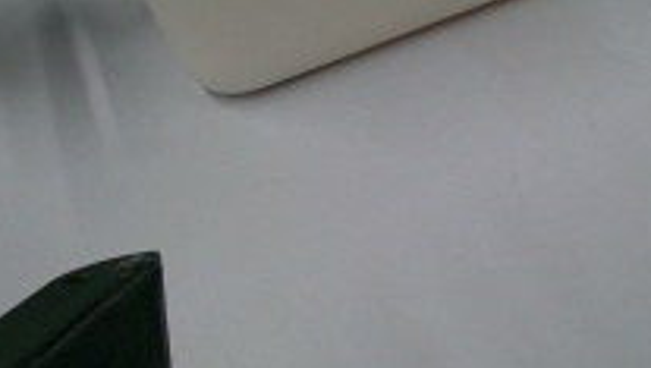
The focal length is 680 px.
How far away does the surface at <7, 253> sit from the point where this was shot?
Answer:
It's 31.1 centimetres away.
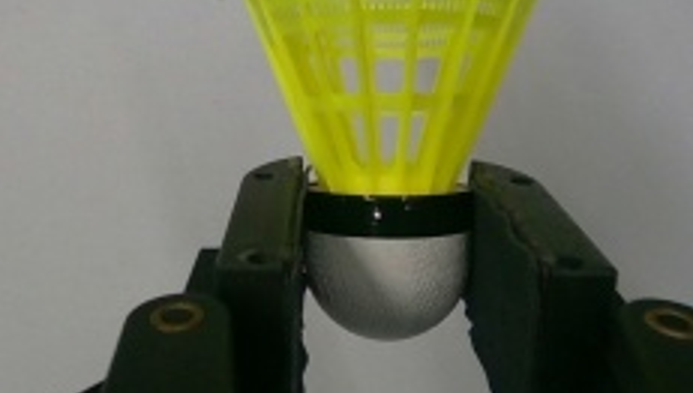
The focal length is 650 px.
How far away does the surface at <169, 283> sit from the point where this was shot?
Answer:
It's 19.4 centimetres away.
